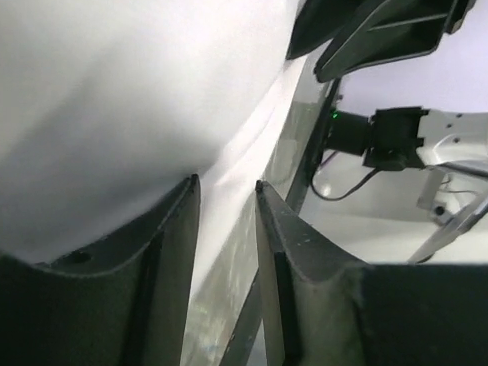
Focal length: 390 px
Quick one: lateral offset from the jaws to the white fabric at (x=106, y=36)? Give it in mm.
left 24 mm
